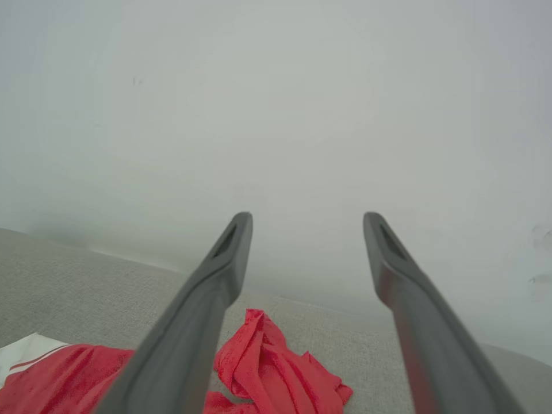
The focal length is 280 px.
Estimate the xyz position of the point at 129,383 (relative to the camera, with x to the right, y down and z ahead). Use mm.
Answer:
(-29, 34, 57)

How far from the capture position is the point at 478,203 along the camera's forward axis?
0.422 meters

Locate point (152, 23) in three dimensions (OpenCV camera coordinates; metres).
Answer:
(-0.191, -0.284, 0.442)

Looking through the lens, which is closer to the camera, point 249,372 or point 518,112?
point 249,372

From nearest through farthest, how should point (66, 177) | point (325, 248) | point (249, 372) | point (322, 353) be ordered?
point (249, 372) < point (322, 353) < point (325, 248) < point (66, 177)

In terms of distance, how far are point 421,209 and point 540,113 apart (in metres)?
0.211

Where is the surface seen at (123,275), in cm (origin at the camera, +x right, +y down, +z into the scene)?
(-22.8, 10.3, 44.0)

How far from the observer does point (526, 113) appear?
34.9cm

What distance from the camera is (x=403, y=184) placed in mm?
443

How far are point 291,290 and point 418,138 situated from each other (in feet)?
1.298

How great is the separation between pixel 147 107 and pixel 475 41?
0.517 metres

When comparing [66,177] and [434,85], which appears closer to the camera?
[434,85]

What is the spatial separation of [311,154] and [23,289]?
0.452m

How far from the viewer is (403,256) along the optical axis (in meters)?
0.081

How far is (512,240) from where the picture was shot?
0.432 metres

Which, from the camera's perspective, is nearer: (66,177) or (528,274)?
(528,274)

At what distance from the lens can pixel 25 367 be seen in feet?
0.979

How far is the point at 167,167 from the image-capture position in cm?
55.4

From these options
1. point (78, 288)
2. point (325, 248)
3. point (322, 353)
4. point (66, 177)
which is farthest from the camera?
point (66, 177)

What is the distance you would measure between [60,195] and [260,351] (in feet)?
2.071

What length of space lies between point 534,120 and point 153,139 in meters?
0.616

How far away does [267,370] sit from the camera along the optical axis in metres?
0.287

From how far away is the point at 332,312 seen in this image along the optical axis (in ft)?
1.338
